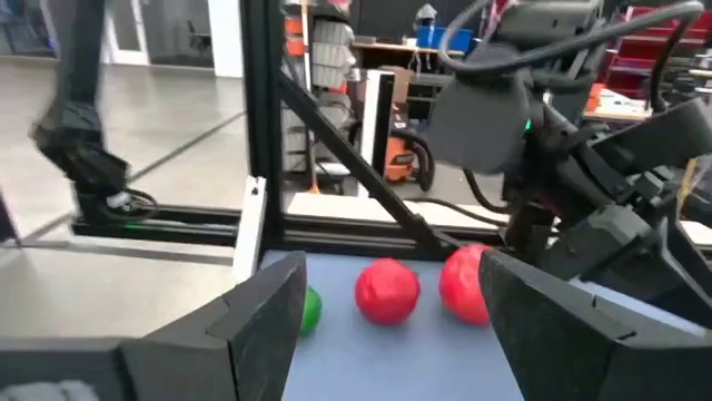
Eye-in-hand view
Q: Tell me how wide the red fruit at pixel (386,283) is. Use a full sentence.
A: A grasp on the red fruit at pixel (386,283) requires a jaw opening of about 2.5 in.
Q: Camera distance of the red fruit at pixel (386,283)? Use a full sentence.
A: The distance between the camera and the red fruit at pixel (386,283) comes out to 13.9 in.
